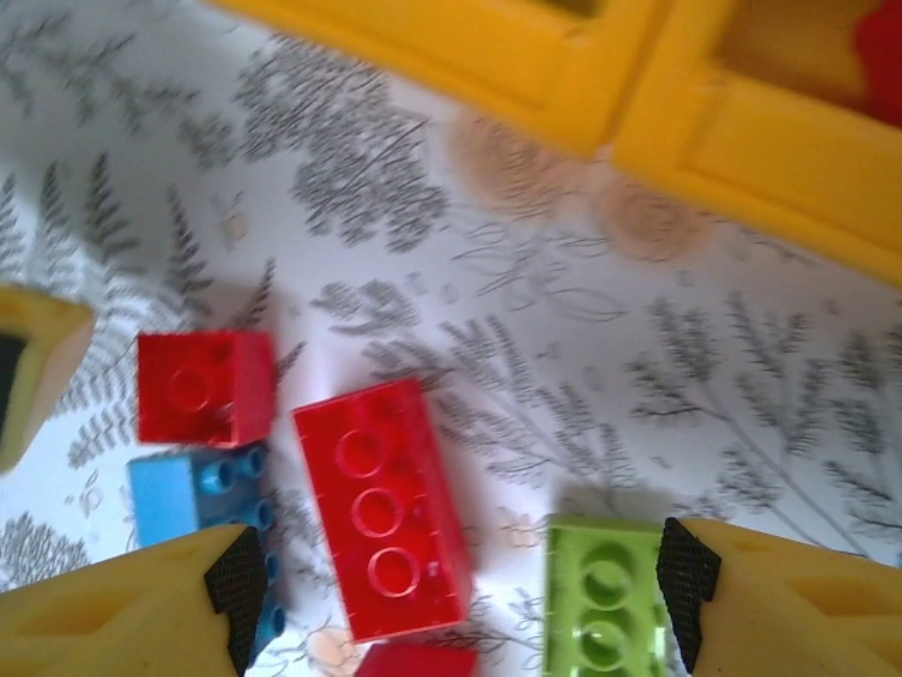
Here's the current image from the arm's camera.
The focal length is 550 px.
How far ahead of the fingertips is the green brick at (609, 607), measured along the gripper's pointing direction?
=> 2.9 cm
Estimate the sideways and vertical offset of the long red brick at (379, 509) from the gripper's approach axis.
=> left 2.1 cm, down 3.0 cm
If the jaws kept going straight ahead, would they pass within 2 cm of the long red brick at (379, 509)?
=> no
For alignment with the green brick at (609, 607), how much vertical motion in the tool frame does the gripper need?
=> down 5.1 cm
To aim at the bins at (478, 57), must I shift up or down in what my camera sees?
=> up
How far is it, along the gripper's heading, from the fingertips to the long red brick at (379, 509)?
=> 4.2 cm
